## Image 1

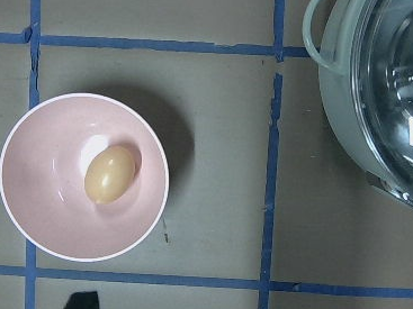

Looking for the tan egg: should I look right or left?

Left

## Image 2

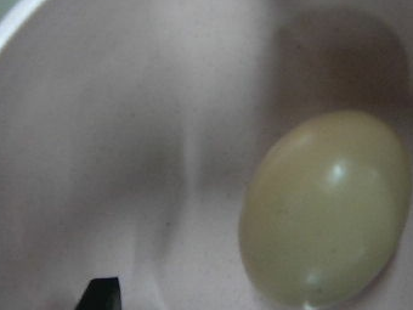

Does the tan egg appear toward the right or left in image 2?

Right

